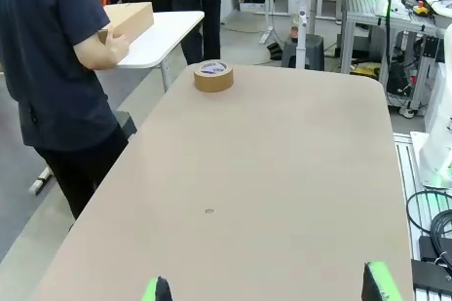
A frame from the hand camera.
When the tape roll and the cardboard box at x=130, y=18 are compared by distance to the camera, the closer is the tape roll.
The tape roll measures 104 mm across.
